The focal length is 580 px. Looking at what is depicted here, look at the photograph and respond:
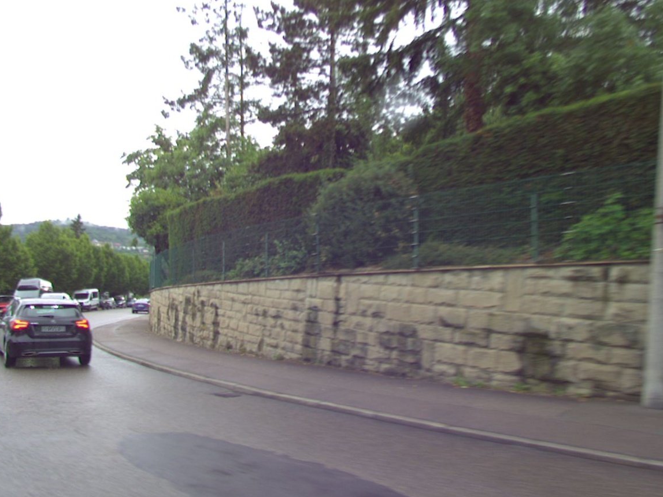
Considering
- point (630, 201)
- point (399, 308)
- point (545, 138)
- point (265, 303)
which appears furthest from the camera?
point (265, 303)

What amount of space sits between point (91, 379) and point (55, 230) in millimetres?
48650

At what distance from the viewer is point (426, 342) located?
9.90 m

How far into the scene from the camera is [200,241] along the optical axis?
17.6 m

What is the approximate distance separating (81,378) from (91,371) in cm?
71

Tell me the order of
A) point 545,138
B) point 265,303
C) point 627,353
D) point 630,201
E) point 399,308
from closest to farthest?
point 627,353 → point 630,201 → point 545,138 → point 399,308 → point 265,303

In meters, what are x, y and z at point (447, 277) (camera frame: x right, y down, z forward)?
(1.88, 0.46, 9.74)

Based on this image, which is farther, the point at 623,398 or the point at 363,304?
the point at 363,304

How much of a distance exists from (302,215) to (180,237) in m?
7.71

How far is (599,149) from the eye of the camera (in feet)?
29.5

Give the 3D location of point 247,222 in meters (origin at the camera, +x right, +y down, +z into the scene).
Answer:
(-2.21, -0.65, 15.05)

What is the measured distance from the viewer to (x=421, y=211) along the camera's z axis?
1090 centimetres

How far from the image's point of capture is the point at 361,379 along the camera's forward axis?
10377mm

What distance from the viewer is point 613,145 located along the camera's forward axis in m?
8.85

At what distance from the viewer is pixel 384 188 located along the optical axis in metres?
11.0

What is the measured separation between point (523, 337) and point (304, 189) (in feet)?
20.1

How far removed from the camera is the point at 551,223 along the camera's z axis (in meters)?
9.38

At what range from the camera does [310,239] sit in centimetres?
1293

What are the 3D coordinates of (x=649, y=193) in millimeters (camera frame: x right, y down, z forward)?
(4342, -719, 8609)

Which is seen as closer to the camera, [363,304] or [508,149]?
[508,149]

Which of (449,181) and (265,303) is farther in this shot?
(265,303)

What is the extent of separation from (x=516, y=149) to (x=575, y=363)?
3.37 meters

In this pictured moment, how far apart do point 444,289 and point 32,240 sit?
52.6 m
